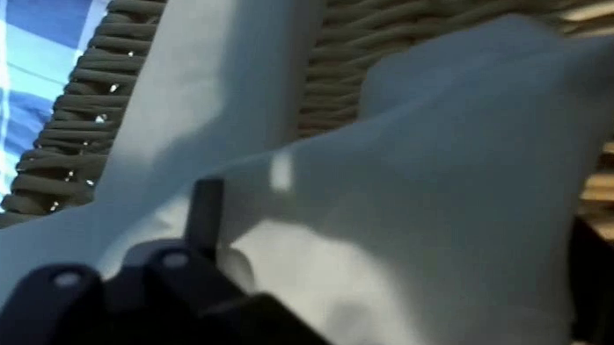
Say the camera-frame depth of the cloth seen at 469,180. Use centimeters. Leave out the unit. 14.7
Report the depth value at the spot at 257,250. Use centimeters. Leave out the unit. 15.1
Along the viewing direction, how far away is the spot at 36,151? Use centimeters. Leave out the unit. 30.5
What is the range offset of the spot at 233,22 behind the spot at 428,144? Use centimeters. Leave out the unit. 4.8
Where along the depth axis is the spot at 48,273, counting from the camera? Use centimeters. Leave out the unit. 10.9
